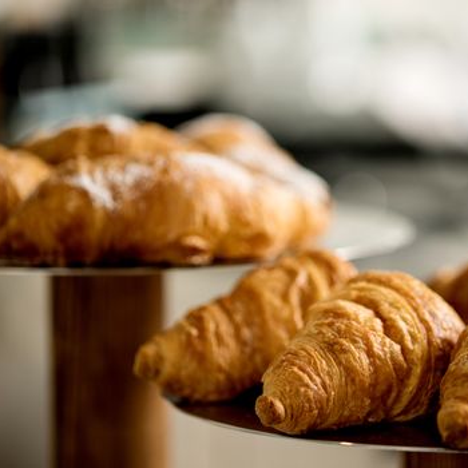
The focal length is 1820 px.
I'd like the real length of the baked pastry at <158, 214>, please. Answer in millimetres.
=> 155 mm
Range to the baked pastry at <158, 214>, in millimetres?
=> 884 mm
